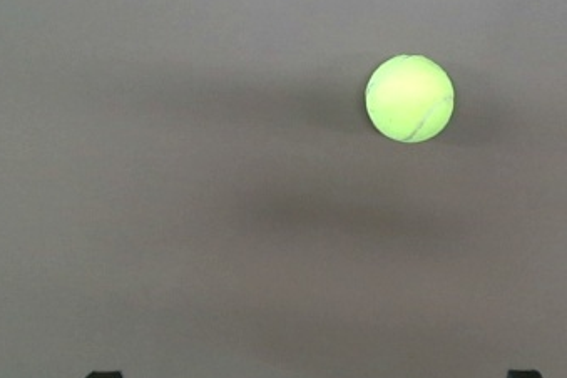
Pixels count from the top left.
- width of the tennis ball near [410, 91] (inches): 2.5
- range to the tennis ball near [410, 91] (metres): 0.468
